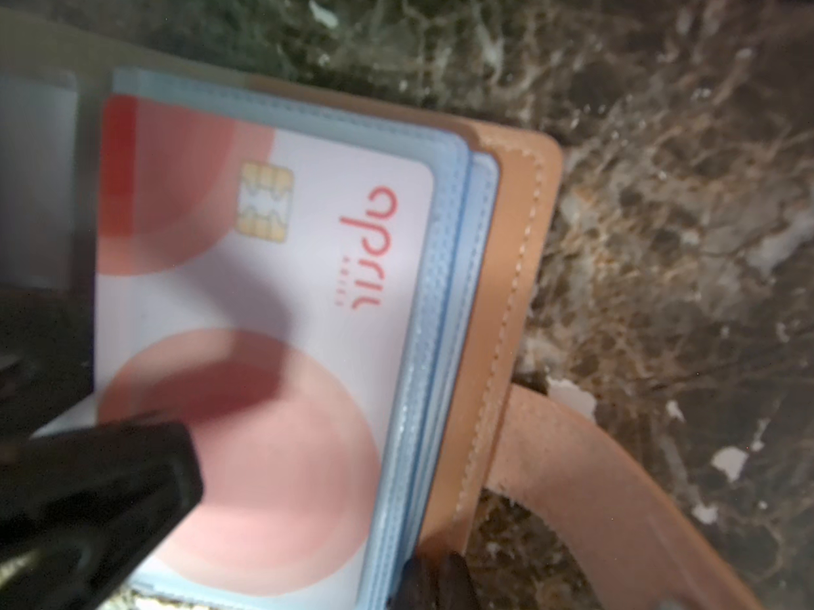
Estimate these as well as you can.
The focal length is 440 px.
Q1. Does the ray from the fingers go within 26 mm of the white credit card at pixel [281, 301]?
1: Yes
2: No
A1. 2

Q2. wrist cam says up or down from the gripper axis for the top blue sleeve at pixel [440, 328]?
1: up
2: down
A2. 1

Q3. Compute the distance along the gripper's forward axis from the finger tips to the white credit card at pixel [281, 301].
A3. 8 mm

Q4. How far ahead of the fingertips is the top blue sleeve at pixel [440, 328], measured along the gripper's pointing direction?
A4. 5 mm

